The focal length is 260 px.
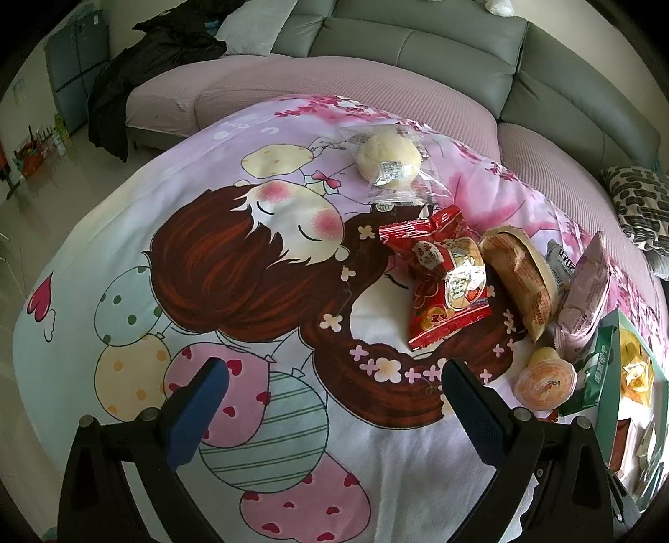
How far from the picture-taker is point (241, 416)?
0.386ft

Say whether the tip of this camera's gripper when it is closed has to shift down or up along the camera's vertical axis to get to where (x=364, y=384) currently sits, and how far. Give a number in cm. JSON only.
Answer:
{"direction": "down", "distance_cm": 1.9}

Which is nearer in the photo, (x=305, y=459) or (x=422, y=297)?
(x=305, y=459)

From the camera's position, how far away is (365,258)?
0.584 feet

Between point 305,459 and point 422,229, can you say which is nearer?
point 305,459

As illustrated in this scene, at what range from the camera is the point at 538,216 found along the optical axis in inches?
9.38

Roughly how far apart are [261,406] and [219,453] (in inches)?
1.48

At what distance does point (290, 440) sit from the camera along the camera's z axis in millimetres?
115

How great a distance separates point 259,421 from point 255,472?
0.03 meters

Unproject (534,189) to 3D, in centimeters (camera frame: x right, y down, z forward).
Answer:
(30.4, -14.9, 28.0)

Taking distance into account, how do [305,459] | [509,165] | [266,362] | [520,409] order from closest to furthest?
[520,409] → [305,459] → [266,362] → [509,165]

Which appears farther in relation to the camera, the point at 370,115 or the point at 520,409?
the point at 370,115

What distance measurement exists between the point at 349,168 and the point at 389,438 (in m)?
0.21

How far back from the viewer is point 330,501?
3.89 inches

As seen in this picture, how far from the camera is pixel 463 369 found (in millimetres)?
91

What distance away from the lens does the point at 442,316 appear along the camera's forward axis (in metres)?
0.14

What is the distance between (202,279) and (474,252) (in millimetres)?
170

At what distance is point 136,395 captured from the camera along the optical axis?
0.11m

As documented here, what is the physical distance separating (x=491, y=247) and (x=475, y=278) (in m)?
0.06

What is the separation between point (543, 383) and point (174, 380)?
0.23m

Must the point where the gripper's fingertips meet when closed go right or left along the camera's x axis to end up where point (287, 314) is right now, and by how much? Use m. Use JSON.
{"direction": "left", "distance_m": 0.027}

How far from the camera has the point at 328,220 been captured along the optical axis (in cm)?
18.8

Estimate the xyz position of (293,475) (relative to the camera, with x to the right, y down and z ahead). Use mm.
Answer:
(-21, 96, 105)

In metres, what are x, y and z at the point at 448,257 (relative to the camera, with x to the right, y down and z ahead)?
(0.064, -0.017, 0.132)

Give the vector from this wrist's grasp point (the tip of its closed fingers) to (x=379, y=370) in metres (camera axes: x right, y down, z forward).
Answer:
(0.026, 0.013, 0.009)

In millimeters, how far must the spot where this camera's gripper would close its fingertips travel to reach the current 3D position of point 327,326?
23

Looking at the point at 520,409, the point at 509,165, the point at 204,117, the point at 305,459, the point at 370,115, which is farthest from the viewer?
the point at 204,117
